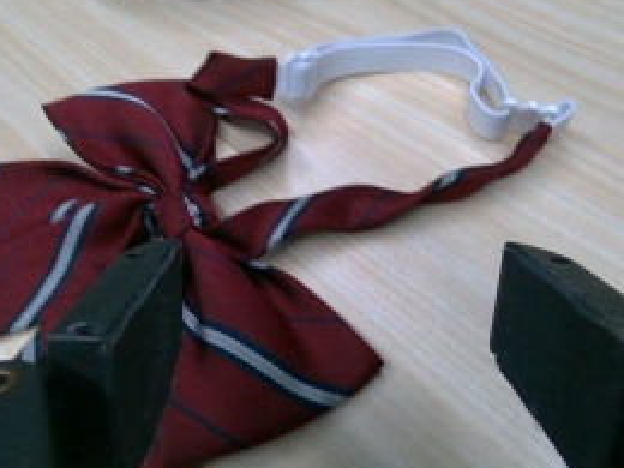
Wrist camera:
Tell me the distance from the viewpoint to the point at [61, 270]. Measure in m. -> About 0.152 metres.
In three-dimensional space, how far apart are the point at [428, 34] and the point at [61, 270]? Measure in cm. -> That's roughly 14.6 centimetres.
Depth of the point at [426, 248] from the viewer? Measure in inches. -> 6.0 inches.
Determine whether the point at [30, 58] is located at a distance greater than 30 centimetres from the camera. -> No
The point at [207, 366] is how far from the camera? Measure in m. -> Roughly 0.124 metres.
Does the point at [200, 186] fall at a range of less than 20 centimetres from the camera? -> Yes
